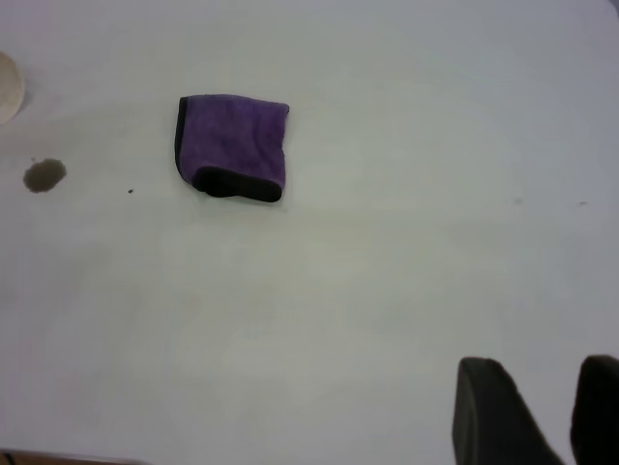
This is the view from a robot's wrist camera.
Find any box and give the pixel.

I can't spot any box.

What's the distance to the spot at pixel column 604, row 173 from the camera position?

574 millimetres

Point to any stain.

column 44, row 175

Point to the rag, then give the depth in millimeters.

column 233, row 144, 587 millimetres

